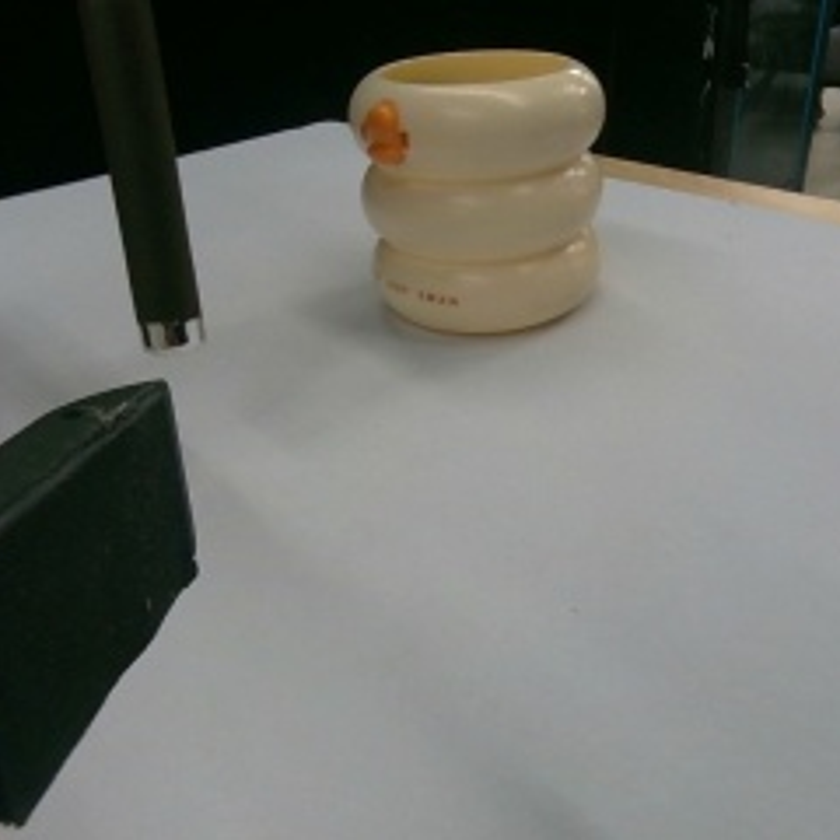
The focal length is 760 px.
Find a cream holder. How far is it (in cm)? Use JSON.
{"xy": [477, 124], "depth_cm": 27.4}
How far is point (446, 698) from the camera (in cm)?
17.9
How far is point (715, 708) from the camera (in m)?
0.173
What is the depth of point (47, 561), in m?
0.065
